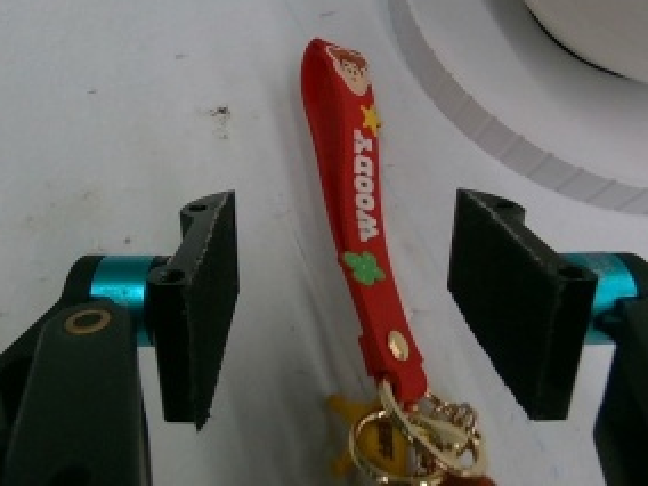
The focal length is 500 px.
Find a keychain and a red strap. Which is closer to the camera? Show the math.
Keychain: at (434, 423), depth ≈ 11.2 cm
Red strap: at (336, 87), depth ≈ 14.5 cm
Comparison: 11.2 < 14.5
Answer: keychain
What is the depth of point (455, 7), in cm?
16.8
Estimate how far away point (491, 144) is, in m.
0.161
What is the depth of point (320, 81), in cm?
15.1
